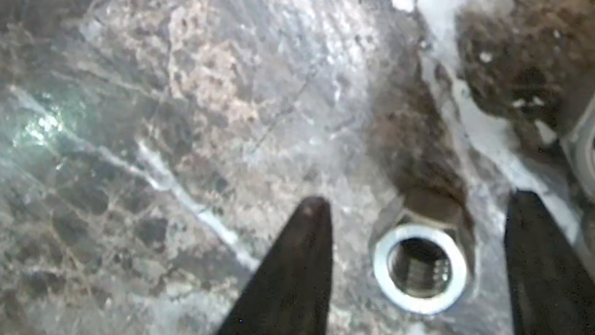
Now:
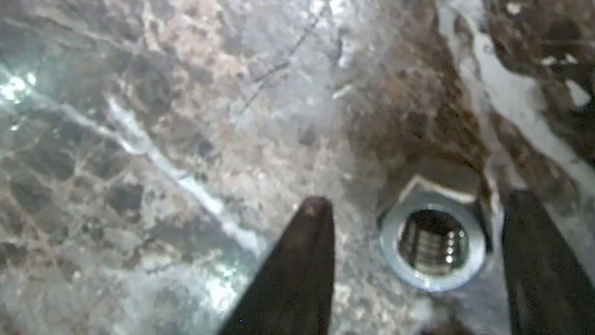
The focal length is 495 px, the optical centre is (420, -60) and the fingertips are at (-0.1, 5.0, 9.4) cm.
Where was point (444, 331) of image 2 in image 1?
out of view
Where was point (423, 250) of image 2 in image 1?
[412, 276]
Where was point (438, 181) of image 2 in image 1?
[425, 212]
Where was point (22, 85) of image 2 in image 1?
[65, 130]
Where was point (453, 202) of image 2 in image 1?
[439, 231]
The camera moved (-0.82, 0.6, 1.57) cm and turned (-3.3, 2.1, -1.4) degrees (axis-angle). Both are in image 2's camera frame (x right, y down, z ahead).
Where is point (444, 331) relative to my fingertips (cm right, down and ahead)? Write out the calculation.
Match in image 1: out of view, so can't triangulate
Estimated depth: about 11.2 cm
Right of the camera: about 0.5 cm
Down from the camera: about 8.3 cm
Offset = (right, down, depth) - fingertips = (0.5, 8.3, 11.2) - (-0.1, 5.0, 9.4) = (0.6, 3.3, 1.8) cm
Is that point where the fingertips would close? no
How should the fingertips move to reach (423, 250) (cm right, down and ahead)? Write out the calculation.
Match in image 1: (412, 276)
Lens distortion: small
Without the rotation = (412, 276) rotated by (3.3, -2.1, 1.4) degrees = (387, 236)
Parallax in x = 387 - 423 = -36 px
Pixels from centre = 387 - 420 = -33 px
Depth = (focal length * move right - pixels from centre * move ahead) / parallax = (495 * (-0.82) - (-33) * 1.57) / (-36) = (-405.9 - (-51.81)) / (-36) = -354.09 / (-36) = 9.8 cm
Right of the camera: about 0.0 cm
Down from the camera: about 5.8 cm
Offset = (right, down, depth) - fingertips = (0.0, 5.8, 9.8) - (-0.1, 5.0, 9.4) = (0.1, 0.8, 0.4) cm
Is that point where the fingertips would close? yes
